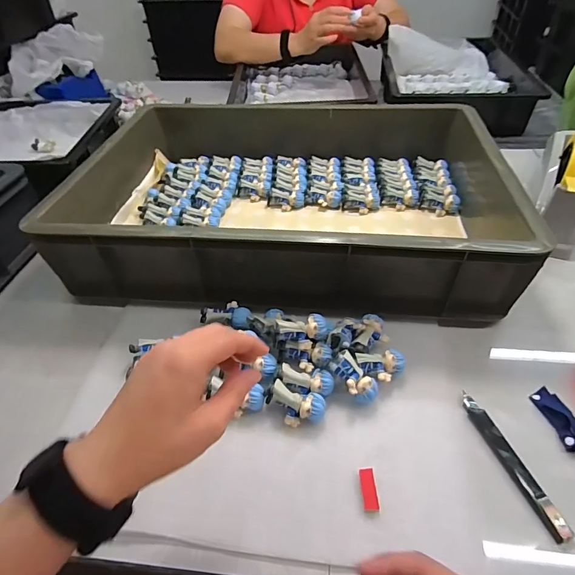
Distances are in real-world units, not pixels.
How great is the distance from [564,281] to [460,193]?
0.22 metres

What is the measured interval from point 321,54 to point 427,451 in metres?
1.09

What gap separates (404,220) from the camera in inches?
25.13

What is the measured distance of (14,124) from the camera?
856mm

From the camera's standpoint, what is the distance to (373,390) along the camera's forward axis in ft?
1.30

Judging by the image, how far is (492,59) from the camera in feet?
3.44

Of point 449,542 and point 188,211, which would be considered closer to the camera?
point 449,542

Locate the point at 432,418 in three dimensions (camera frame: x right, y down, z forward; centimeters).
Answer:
(14.8, 13.3, 39.8)

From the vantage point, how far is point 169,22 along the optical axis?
1.94 m

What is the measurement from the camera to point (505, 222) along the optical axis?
0.53m

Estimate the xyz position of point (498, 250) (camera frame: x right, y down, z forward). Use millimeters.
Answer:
(216, -38, 399)

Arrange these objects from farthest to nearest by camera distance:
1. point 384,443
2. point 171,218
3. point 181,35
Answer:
point 181,35
point 171,218
point 384,443

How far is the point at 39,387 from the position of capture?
0.45 meters

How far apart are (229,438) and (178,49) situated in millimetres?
2196

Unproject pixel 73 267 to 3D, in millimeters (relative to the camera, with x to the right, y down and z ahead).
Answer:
(-286, -27, 522)

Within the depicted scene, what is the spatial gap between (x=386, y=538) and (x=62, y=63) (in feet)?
3.62

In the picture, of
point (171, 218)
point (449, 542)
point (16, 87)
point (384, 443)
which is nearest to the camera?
point (449, 542)

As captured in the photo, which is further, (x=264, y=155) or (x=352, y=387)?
(x=264, y=155)

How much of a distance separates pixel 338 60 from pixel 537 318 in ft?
3.00

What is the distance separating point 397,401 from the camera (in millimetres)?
410

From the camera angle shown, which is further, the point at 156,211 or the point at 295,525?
the point at 156,211

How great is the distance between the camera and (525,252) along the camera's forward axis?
38.9cm

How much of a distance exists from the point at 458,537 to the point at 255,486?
0.17 meters
